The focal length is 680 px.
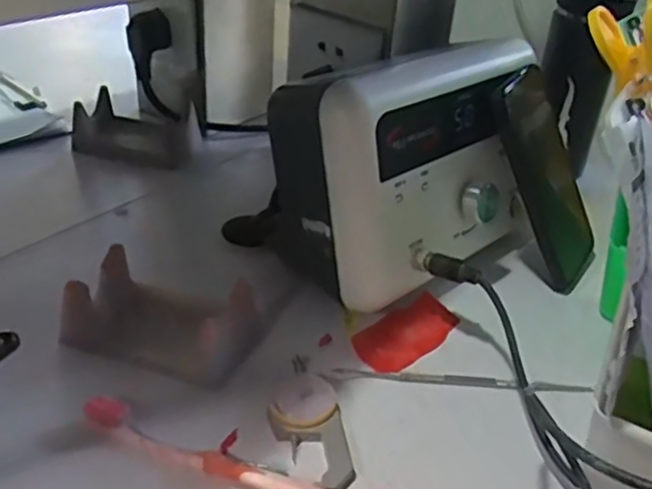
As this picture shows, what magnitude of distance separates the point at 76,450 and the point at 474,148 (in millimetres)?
309

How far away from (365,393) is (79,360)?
16.8 centimetres

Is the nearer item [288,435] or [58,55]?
[288,435]

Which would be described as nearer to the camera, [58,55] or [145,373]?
[145,373]

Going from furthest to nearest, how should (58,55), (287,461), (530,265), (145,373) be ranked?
(58,55) → (530,265) → (145,373) → (287,461)

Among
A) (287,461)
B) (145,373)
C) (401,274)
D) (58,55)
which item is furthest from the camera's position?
(58,55)

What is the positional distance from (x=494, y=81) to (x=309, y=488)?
299mm

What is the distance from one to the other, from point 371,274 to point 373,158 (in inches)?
2.97

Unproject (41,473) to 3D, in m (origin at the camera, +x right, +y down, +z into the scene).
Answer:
(-0.140, 0.113, 0.348)

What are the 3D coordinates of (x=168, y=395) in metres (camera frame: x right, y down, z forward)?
(-0.088, 0.085, 0.391)

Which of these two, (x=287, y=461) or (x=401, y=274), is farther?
(x=401, y=274)

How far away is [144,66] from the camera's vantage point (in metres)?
0.65

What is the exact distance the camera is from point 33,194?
57.9 cm

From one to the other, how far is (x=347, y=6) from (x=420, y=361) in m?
0.28

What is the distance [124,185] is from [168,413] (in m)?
0.29

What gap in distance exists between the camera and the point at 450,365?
1.416 feet

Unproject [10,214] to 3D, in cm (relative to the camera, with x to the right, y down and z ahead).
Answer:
(-24.6, -2.3, 55.1)

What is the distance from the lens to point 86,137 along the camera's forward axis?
2.103 ft

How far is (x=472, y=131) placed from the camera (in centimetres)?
47.2

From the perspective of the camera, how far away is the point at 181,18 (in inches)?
25.09

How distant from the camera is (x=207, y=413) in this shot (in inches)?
15.15

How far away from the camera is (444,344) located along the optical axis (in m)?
0.45

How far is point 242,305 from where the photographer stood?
0.42m
